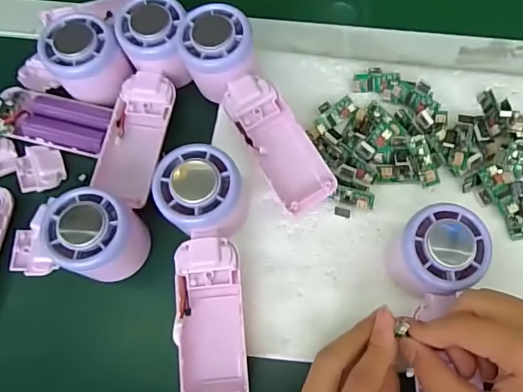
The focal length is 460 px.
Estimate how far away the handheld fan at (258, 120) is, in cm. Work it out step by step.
Edges: (196, 7), (307, 207)
Physical span ≈ 17.3 cm
Apparent span = √((307 - 196)² + (207 - 7)²) = 229 px
Distance = focal length × physical span / apparent span = 460 × 17.3 / 229 = 34.8 cm
